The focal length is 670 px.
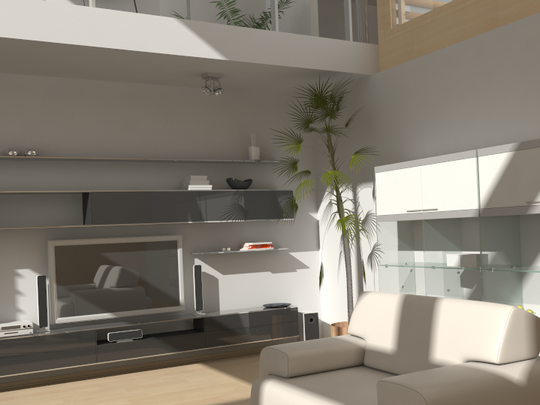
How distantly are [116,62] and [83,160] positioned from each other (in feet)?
3.23

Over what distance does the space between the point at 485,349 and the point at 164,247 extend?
3.93 meters

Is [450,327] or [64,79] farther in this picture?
[64,79]

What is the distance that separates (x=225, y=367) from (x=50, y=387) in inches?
59.6

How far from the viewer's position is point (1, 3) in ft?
16.1

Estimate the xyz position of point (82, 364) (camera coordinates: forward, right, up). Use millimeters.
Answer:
(5788, -1612, -1397)

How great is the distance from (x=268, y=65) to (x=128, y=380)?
301cm

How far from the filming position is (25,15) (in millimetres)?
4980

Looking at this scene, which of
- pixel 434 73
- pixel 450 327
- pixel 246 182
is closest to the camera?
pixel 450 327

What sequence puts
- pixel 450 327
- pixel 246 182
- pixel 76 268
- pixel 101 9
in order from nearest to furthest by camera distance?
pixel 450 327, pixel 101 9, pixel 76 268, pixel 246 182

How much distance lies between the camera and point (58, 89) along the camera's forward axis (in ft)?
20.1

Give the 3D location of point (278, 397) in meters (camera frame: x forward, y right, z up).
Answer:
(3.44, 0.04, -1.01)

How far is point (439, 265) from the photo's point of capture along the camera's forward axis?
5.19 meters

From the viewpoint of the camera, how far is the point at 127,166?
6.38 meters

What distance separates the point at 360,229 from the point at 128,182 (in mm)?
2291

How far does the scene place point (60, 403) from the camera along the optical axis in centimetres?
513

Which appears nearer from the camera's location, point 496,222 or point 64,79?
point 496,222

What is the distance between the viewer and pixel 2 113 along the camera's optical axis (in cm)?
591

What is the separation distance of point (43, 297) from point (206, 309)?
1579 millimetres

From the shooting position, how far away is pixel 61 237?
6070mm

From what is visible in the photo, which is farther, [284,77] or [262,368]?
[284,77]

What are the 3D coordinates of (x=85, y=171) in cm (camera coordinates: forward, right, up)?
(620, -167, 28)

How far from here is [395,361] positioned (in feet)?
11.7
